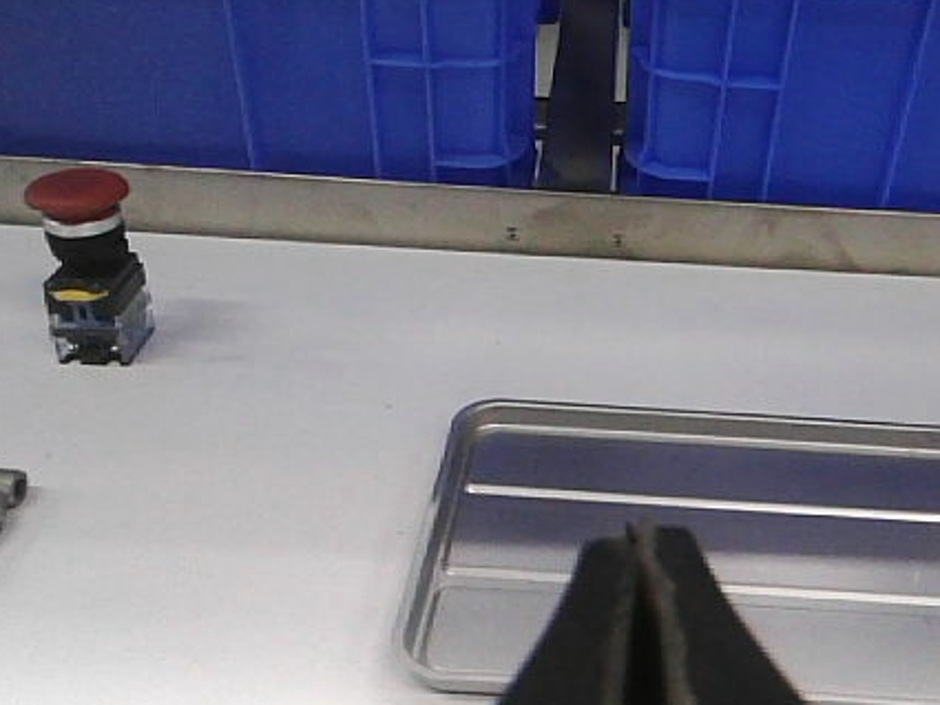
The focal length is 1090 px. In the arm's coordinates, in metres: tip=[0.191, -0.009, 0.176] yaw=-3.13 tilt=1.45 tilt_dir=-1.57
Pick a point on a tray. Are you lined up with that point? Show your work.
Tray: pixel (784, 555)
Spot straight below the gripper: below the picture
Offset right in the picture ≈ 0.057 m
Offset up in the picture ≈ 0.212 m
Picture right, in the arm's axes = (cos(yaw), sin(yaw)) = (cos(-3.13), sin(-3.13)) = (-1.000, -0.012)
Picture up, in the arm's axes = (-sin(yaw), cos(yaw)) = (0.012, -1.000)
Move = offset right × picture right + offset up × picture up = 0.057 × (-1.000, -0.012) + 0.212 × (0.012, -1.000) = (-0.054, -0.213) m
New position = tip + move = (0.191, -0.009) + (-0.054, -0.213) = (0.137, -0.222) m
Distance to move = √((-0.054)² + (-0.213)²) = 0.220 m
Lined up (within 0.02 m)? 0.220 ≥ 0.02, so no
